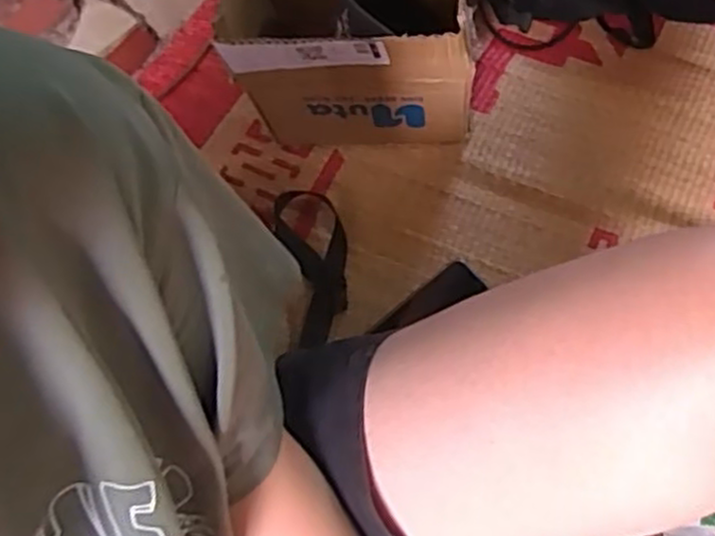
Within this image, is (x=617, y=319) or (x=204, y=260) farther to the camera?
(x=617, y=319)

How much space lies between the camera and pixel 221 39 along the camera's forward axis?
0.659m

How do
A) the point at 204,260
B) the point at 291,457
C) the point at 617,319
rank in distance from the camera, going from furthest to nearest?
the point at 291,457 > the point at 617,319 > the point at 204,260

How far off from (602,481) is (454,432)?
0.262 ft

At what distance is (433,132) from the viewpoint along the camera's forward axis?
0.831 meters

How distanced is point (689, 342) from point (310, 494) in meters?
0.235

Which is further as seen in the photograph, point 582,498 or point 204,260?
point 582,498

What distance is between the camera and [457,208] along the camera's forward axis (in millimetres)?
813

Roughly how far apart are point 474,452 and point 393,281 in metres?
0.415

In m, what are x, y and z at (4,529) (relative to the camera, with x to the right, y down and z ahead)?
(-0.100, 0.074, 0.257)

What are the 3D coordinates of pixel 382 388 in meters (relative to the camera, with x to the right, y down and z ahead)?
(0.017, 0.065, 0.429)

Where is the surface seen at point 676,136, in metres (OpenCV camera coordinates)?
(0.382, -0.155, 0.799)

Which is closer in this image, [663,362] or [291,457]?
[663,362]

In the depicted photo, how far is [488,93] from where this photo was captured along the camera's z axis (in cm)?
86.3

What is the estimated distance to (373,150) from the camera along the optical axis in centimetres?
85.6

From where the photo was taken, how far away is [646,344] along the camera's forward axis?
32.9 centimetres

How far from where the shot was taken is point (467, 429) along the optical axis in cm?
38.6

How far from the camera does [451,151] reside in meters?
0.836

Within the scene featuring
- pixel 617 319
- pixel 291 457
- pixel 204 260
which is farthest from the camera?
pixel 291 457

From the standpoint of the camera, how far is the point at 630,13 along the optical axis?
0.836 metres

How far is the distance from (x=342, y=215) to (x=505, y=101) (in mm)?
243

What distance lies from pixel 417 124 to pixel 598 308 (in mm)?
480

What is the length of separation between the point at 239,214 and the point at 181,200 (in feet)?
0.393
